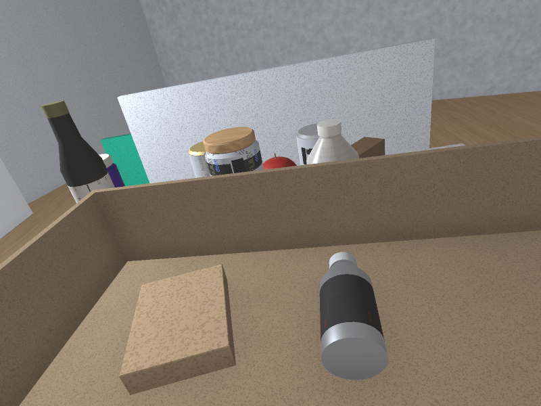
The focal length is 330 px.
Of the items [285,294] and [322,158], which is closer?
[285,294]

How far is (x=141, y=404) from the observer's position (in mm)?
295

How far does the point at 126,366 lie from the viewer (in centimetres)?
30.0

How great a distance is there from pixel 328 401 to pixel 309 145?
1.199 ft

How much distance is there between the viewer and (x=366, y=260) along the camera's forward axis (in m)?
0.410

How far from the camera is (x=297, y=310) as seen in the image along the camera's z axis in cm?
35.9

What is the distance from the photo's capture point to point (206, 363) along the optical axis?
30.4 cm

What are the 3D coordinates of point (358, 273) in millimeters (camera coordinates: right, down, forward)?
(84, 67, 322)

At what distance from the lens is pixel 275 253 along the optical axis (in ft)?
1.492

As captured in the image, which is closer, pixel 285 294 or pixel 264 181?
pixel 285 294

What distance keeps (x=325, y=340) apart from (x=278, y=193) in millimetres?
194

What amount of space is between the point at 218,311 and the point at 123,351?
11.2 centimetres

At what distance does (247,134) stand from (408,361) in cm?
32.0

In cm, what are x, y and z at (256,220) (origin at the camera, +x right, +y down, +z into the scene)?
(-1.8, 2.4, 44.1)

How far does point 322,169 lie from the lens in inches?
15.55

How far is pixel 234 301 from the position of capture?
388mm

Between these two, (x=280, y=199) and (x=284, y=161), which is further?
(x=284, y=161)
